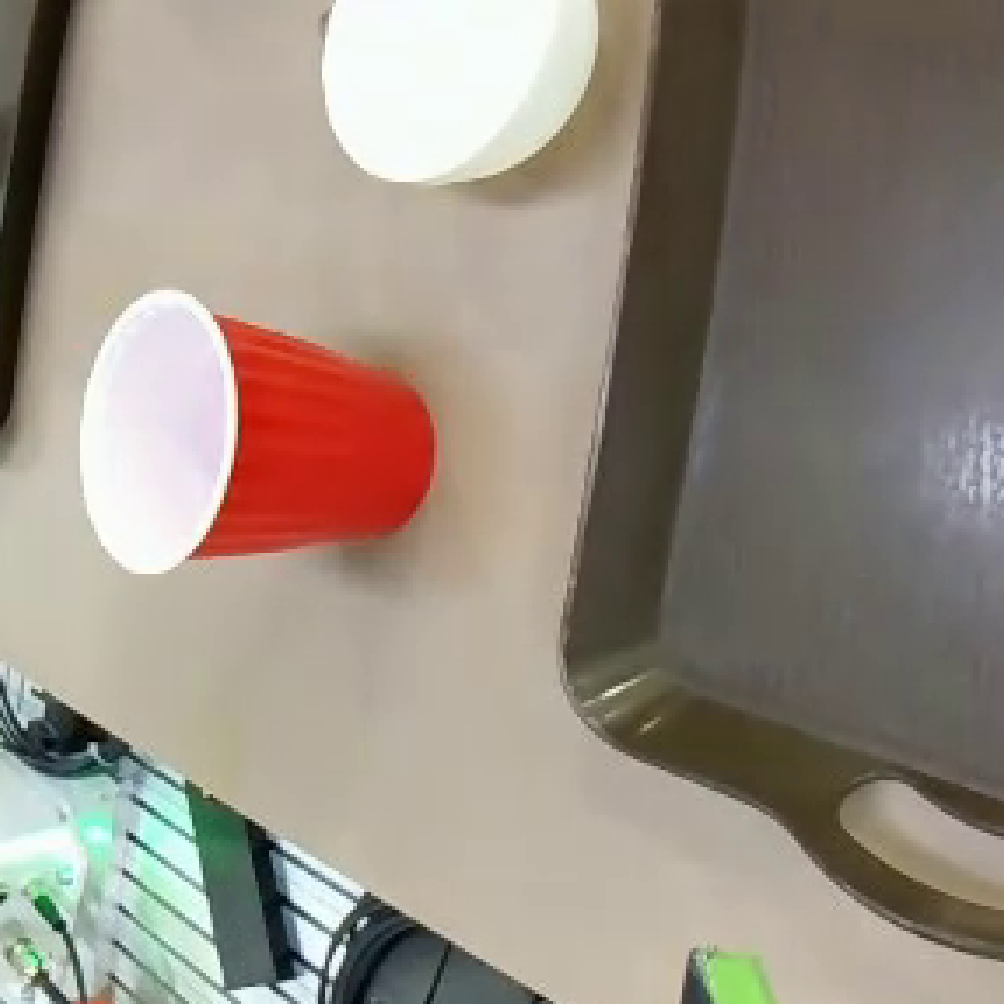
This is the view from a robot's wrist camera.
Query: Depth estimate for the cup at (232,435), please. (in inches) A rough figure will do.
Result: 16
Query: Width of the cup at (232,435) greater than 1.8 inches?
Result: yes
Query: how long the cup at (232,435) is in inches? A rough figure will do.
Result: 5
